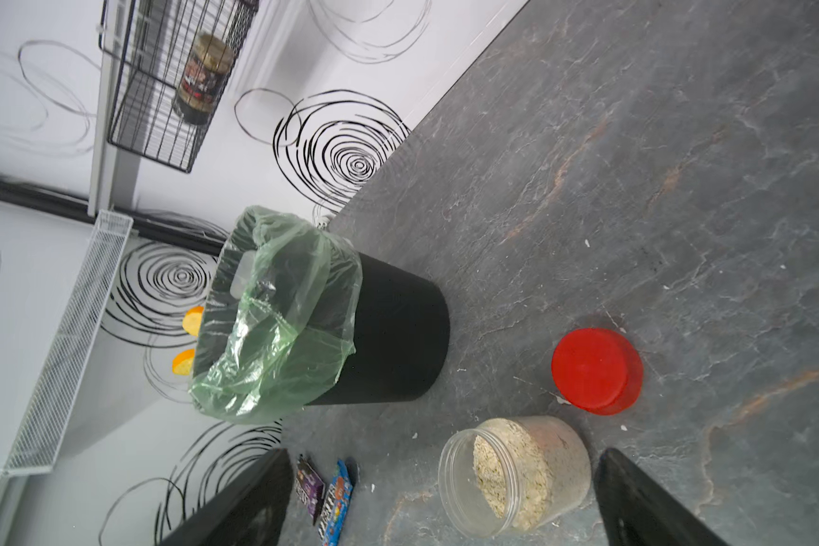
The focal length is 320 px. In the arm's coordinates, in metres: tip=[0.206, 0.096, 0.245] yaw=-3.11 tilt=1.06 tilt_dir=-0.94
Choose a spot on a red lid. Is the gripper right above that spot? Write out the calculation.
Red lid: pixel (598, 370)
Where the gripper would land: (663, 429)
Error right in the image ≈ -0.032 m
Error up in the image ≈ 0.042 m
Image right, in the arm's axes = (cos(yaw), sin(yaw)) = (cos(-3.11), sin(-3.11)) = (-1.000, -0.032)
Image up, in the arm's axes = (-sin(yaw), cos(yaw)) = (0.032, -1.000)
Move = error right * image right + error up * image up = -0.032 * (-1.000, -0.032) + 0.042 * (0.032, -1.000) = (0.033, -0.041) m
Target = tip + move = (0.206, 0.096) + (0.033, -0.041) = (0.239, 0.055) m
Distance to move = sqrt(0.033^2 + (-0.041)^2) = 0.053 m
Lined up (within 0.02 m)? 0.053 >= 0.02, so no
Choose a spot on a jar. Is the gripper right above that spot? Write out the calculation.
Jar: pixel (513, 465)
Where the gripper would land: (663, 429)
Error right in the image ≈ -0.071 m
Error up in the image ≈ -0.021 m
Image right, in the arm's axes = (cos(yaw), sin(yaw)) = (cos(-3.11), sin(-3.11)) = (-1.000, -0.032)
Image up, in the arm's axes = (-sin(yaw), cos(yaw)) = (0.032, -1.000)
Move = error right * image right + error up * image up = -0.071 * (-1.000, -0.032) + (-0.021) * (0.032, -1.000) = (0.070, 0.023) m
Target = tip + move = (0.206, 0.096) + (0.070, 0.023) = (0.276, 0.119) m
Distance to move = sqrt(0.070^2 + 0.023^2) = 0.074 m
Lined up (within 0.02 m)? 0.074 >= 0.02, so no
